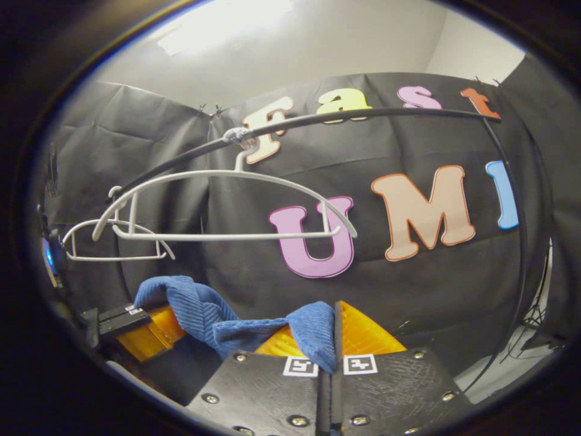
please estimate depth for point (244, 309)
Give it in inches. 28.2 in
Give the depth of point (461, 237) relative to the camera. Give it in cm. 47.1 cm
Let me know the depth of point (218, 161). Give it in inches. 35.2 in
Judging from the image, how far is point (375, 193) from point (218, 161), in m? 0.750 m
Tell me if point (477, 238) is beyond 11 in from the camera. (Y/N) Y
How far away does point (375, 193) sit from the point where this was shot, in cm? 59.7 cm
